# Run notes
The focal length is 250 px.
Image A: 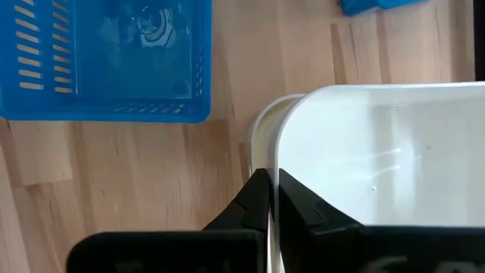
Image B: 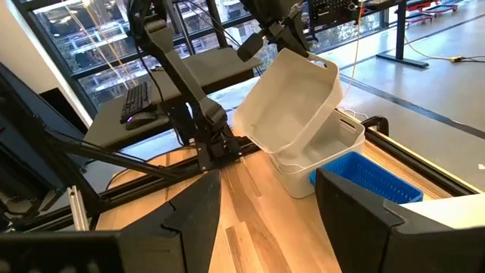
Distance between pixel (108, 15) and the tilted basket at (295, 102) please Approximately 337.0 cm.
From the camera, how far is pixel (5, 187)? I'd estimate 232.3 cm.
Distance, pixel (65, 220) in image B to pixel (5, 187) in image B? Best guess: 249.0 cm.
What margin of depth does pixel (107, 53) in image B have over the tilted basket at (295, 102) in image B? Pixel (107, 53) in image B is 262.7 cm farther back.
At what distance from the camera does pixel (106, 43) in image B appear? It's 312.0 cm away.
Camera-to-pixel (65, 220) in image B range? Estimated at 64.9 cm.
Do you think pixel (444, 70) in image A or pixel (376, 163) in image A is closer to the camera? pixel (376, 163) in image A
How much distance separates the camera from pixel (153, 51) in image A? Its depth is about 18.4 cm.
